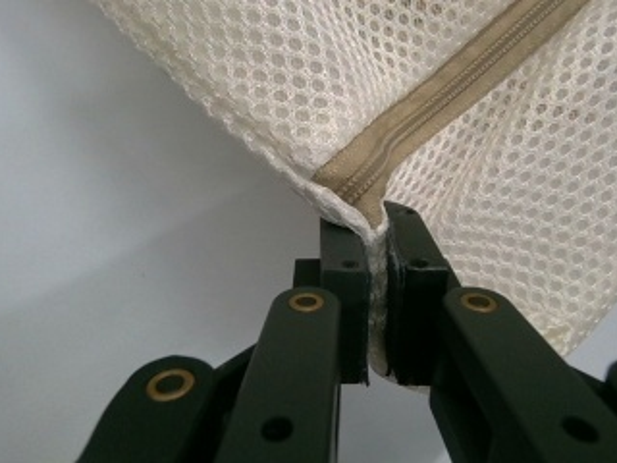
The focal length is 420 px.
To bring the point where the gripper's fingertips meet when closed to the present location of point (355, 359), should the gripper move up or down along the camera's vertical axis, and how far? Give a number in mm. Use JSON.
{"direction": "down", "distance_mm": 24}

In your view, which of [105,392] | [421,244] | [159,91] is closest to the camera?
[421,244]

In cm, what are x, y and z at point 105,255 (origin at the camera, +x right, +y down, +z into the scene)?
(-6.5, 0.8, 13.6)

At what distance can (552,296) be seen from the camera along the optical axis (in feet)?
0.41

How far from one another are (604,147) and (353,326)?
11.0 cm

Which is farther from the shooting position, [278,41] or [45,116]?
[45,116]

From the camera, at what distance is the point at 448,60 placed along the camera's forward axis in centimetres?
14.0

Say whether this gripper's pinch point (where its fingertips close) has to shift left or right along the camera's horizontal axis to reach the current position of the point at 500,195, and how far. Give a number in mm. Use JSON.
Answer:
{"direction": "right", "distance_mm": 48}

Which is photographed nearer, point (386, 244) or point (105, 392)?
point (386, 244)

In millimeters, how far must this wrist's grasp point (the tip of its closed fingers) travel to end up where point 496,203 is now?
52

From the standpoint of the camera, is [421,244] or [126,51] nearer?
[421,244]

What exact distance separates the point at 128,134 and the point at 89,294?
0.06 m

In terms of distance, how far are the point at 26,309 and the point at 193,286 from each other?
0.05 m

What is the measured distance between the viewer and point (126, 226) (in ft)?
0.46

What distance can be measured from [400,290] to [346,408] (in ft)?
0.24

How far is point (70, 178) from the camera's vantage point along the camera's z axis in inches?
5.58

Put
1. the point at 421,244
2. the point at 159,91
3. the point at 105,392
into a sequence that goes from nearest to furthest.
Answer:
the point at 421,244 → the point at 105,392 → the point at 159,91

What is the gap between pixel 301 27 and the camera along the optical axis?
0.10 metres

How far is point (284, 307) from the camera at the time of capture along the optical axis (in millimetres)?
72

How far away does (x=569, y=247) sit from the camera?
12.7 cm

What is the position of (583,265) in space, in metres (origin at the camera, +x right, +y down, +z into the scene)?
(0.086, 0.011, 0.127)

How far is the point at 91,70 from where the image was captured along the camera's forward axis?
158mm

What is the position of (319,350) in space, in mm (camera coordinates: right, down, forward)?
(2, 18, 62)

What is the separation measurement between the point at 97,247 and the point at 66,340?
0.03 metres

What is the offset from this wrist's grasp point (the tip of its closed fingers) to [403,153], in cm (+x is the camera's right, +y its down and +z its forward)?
(1.6, -2.6, 1.7)

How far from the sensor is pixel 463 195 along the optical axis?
0.13m

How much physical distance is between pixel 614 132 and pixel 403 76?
7.1 cm
